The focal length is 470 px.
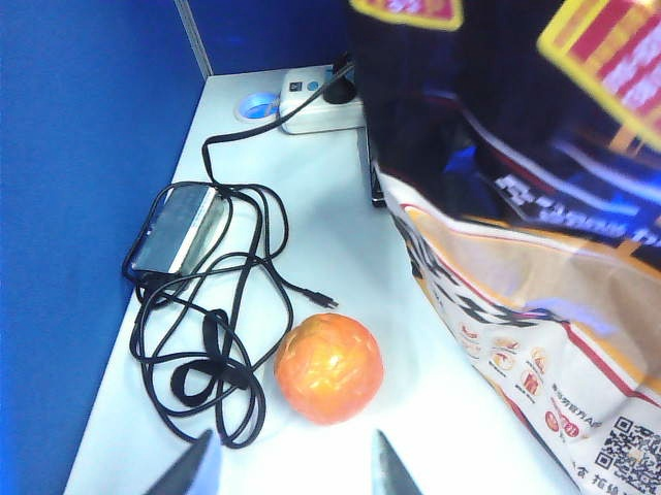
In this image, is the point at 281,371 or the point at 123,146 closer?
the point at 281,371

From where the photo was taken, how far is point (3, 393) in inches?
11.50

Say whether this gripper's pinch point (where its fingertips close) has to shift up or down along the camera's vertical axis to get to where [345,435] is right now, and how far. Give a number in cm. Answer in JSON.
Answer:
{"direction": "down", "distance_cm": 9.6}

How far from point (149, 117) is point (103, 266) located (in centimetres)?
18.6

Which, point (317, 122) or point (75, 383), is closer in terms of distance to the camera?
point (75, 383)

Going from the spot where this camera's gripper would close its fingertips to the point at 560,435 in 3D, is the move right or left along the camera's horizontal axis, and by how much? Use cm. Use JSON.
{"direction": "right", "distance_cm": 14.3}

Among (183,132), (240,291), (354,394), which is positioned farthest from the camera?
(183,132)

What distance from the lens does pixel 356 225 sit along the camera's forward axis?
465 mm

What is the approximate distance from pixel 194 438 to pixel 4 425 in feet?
0.389

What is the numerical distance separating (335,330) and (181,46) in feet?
1.548

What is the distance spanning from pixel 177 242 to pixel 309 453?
224 mm

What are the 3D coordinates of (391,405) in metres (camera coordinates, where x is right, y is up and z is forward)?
(0.039, -0.116, 0.346)

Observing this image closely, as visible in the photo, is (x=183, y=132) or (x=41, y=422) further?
(x=183, y=132)

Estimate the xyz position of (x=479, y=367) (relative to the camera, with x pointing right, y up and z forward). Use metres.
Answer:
(0.102, -0.087, 0.343)

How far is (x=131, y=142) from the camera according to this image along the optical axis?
465mm

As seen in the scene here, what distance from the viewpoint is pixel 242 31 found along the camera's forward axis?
63.0cm

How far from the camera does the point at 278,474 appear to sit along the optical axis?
326 millimetres

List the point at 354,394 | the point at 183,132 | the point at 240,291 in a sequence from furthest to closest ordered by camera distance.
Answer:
the point at 183,132
the point at 240,291
the point at 354,394

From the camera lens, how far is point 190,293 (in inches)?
16.94

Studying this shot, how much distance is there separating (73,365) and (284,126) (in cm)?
34.2

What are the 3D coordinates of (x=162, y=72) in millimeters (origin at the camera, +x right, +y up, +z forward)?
(-204, 204, 545)

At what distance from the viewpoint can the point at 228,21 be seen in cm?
61.9

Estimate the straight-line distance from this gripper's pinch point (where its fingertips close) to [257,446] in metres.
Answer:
0.271

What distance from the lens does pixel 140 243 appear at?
17.54 inches

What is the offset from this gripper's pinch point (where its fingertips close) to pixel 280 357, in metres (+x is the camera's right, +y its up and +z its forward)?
(-0.030, -0.035, 0.220)

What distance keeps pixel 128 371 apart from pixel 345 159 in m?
0.307

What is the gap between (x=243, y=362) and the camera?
38.1 centimetres
